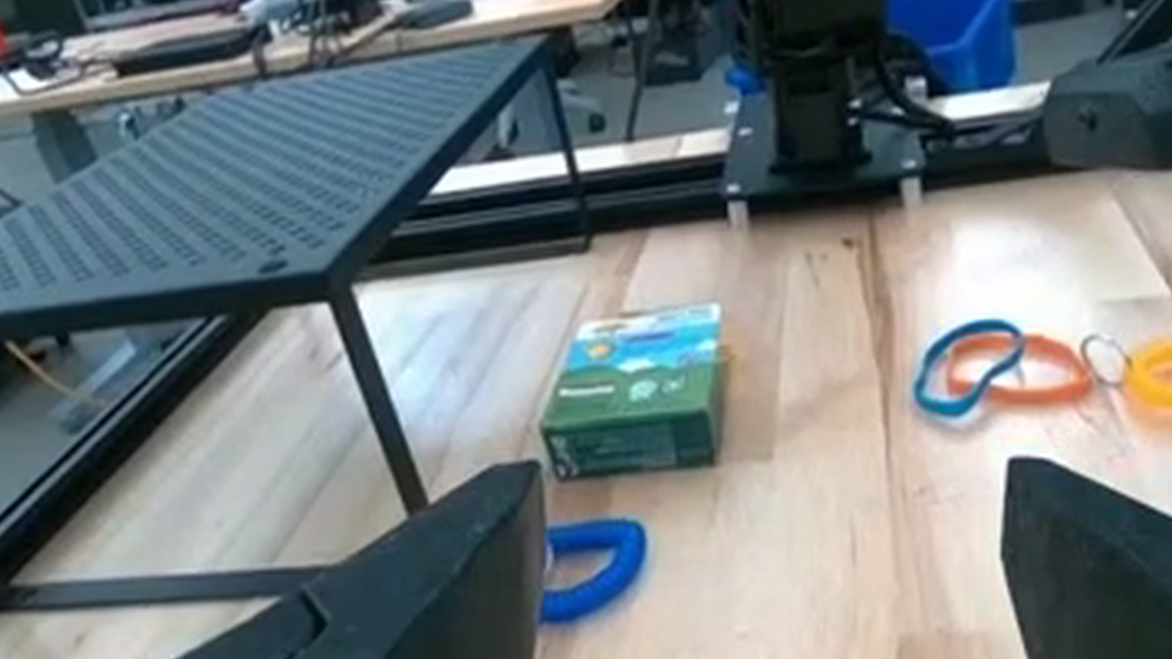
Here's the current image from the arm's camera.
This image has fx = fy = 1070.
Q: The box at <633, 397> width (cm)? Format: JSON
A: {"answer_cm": 7.4}
